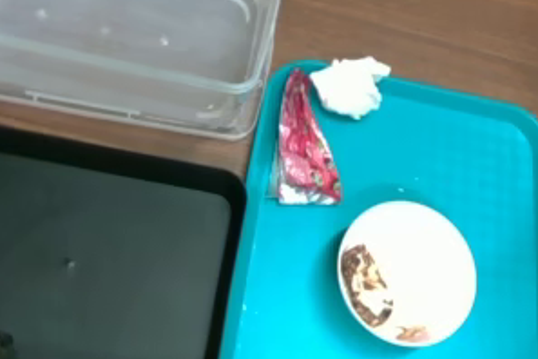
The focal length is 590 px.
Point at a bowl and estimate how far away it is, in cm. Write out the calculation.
Position in the image: (406, 272)
Edges: (406, 202), (406, 345)
Size in pixels = 345 - 202 = 143 px
Actual size ~ 12.1 cm
Distance = focal length * actual size / size in pixels = 590 * 12.1 / 143 = 49.9 cm
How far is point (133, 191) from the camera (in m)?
0.513
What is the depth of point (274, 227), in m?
0.528
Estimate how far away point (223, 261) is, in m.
0.504
